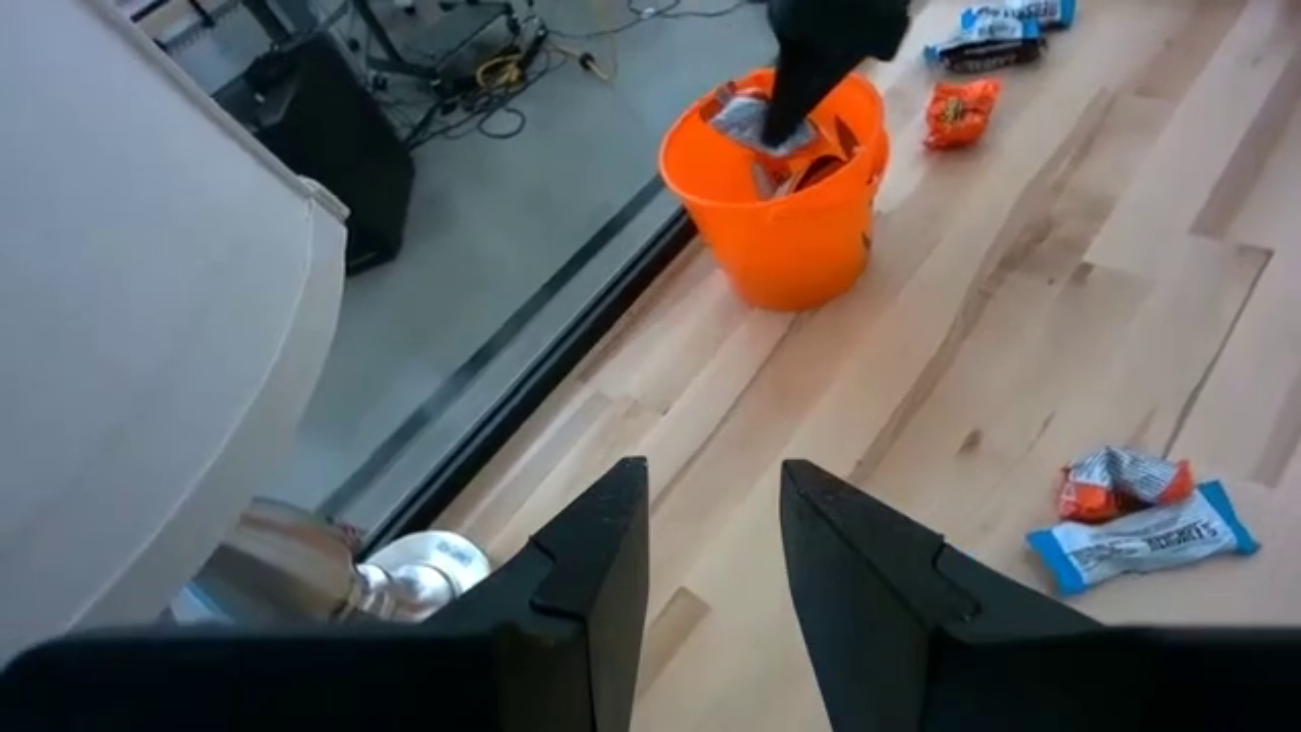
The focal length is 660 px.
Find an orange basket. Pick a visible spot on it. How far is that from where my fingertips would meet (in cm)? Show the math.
Where the fingertips would meet: pixel (717, 487), depth ≈ 11.0 cm
Orange basket: pixel (787, 240), depth ≈ 41.6 cm
Ahead = object depth - fingertip depth = 41.6 - 11.0 = 30.6 cm
Right of the fingertips ≈ 7.3 cm
Down from the fingertips ≈ -10.2 cm
Straight-line distance = sqrt(ahead^2 + right^2 + down^2) = sqrt(30.6^2 + 7.3^2 + (-10.2)^2) = 33.1 cm
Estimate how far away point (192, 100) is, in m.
0.20
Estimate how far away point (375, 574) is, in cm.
35.9
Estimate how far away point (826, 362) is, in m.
0.44
